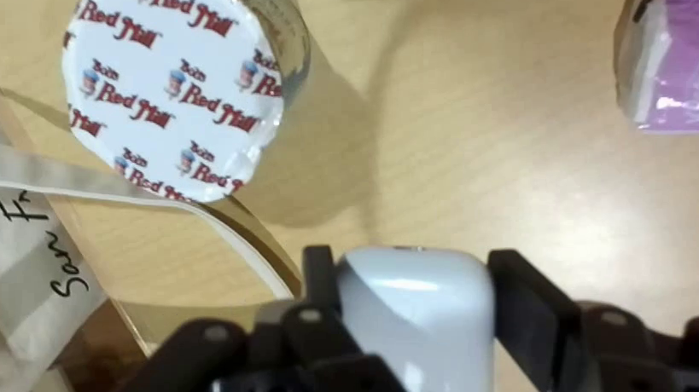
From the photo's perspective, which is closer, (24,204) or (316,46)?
(316,46)

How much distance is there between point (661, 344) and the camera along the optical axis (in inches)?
5.02

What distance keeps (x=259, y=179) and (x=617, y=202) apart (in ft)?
0.611

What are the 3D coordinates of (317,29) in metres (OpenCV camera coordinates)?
(-0.016, -0.082, 0.313)

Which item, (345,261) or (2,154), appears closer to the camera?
(345,261)

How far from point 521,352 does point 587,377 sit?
4.5 cm

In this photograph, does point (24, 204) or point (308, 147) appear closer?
point (308, 147)

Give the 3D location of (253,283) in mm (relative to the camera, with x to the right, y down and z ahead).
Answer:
(-60, 54, 384)

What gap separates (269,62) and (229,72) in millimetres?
17

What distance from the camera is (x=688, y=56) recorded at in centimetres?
26.0

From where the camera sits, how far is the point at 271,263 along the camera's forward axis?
1.229 feet

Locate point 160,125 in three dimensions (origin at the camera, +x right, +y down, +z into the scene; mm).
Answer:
(-79, -29, 257)

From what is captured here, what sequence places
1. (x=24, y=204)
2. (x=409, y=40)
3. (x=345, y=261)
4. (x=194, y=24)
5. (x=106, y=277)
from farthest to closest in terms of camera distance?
1. (x=24, y=204)
2. (x=106, y=277)
3. (x=409, y=40)
4. (x=194, y=24)
5. (x=345, y=261)

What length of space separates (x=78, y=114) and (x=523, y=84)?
0.664 ft

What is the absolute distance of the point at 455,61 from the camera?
306 mm

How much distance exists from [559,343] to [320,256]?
59mm

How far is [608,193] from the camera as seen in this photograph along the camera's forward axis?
31.8 cm

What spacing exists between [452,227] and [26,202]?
12.21 inches

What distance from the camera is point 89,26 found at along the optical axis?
0.799 ft

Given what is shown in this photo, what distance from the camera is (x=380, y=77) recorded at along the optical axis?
0.316 m

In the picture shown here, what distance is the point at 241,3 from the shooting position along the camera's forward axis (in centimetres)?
23.1

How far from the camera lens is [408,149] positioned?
0.328 meters

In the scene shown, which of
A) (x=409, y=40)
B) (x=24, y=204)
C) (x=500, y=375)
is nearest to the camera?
(x=409, y=40)
